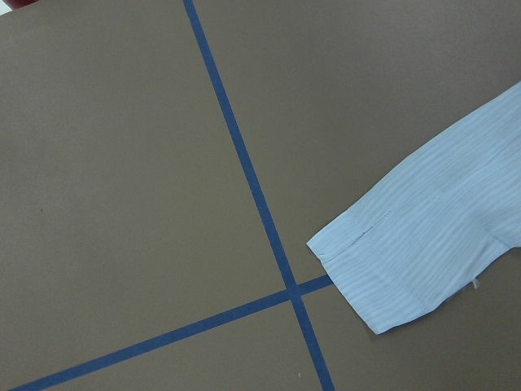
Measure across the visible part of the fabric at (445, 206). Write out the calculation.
Physical size: about 11.8 cm
Opposite edges: (408, 156), (487, 264)
Apparent size = sqrt((487 - 408)^2 + (264 - 156)^2) = 134 px
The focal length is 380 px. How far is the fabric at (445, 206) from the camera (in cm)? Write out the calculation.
Depth = focal length * physical size / apparent size = 380 * 11.8 / 134 = 33.5 cm
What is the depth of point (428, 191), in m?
0.350
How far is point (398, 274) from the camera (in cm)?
33.6
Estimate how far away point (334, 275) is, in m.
0.342
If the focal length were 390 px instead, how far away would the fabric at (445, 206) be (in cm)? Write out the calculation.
Depth = focal length * physical size / apparent size = 390 * 11.8 / 134 = 34.3 cm
